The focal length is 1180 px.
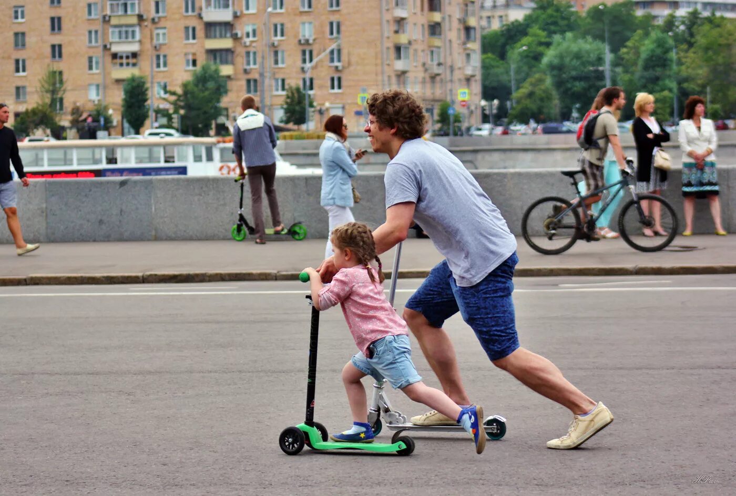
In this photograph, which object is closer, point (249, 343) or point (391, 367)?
point (391, 367)

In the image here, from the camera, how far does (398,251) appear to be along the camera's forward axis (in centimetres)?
564

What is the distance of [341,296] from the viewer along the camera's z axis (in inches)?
197

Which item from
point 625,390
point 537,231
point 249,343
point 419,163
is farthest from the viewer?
point 537,231

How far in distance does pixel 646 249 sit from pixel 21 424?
9304 mm

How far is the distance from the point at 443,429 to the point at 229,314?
4770 millimetres

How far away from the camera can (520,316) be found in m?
9.45

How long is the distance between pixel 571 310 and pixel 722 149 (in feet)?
184

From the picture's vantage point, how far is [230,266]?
13438mm

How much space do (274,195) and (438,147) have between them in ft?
35.6

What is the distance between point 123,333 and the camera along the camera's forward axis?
8.98 m

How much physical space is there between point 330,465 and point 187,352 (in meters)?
3.18

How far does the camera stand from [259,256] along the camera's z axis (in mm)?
14453

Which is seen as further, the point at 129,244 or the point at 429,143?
the point at 129,244

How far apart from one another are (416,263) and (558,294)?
2812 mm

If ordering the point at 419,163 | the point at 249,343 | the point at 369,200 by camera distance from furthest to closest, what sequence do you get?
the point at 369,200 > the point at 249,343 > the point at 419,163

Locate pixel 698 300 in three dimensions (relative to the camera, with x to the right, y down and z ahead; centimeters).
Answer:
(285, 45, 1014)

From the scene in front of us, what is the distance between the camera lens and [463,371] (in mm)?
7133

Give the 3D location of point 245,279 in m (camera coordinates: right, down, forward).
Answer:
(-1.34, 0.34, 12.82)

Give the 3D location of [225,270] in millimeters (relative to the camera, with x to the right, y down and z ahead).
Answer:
(-1572, 250, 13016)

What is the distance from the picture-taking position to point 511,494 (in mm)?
4477

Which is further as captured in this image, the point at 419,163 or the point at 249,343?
the point at 249,343

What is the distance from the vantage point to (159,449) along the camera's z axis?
5.33 m
